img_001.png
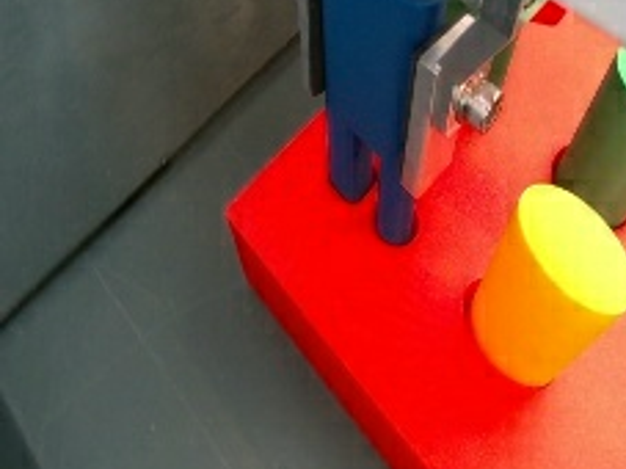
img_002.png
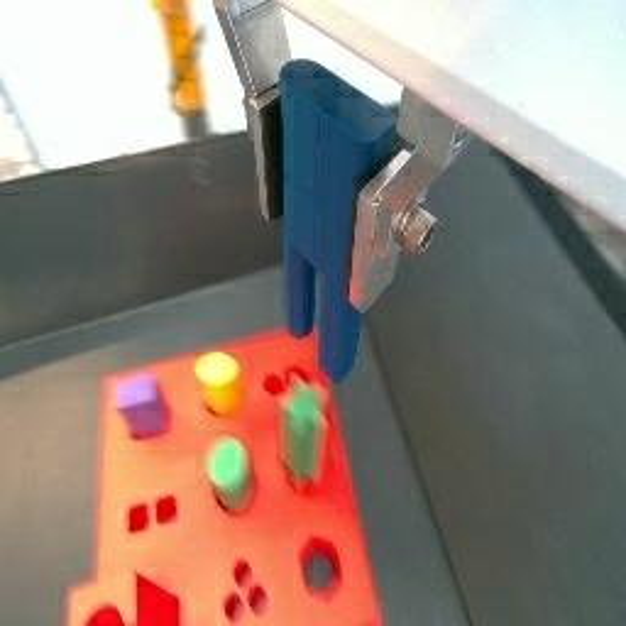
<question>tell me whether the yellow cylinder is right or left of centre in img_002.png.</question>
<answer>left</answer>
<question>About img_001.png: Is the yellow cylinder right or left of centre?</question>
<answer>right</answer>
